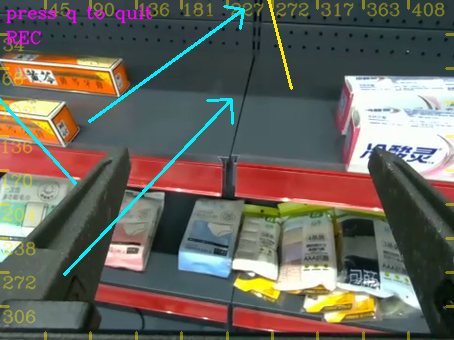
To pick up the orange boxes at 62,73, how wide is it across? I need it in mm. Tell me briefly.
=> Around 51 mm across.
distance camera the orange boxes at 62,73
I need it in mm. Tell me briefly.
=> I'd say 456 mm.
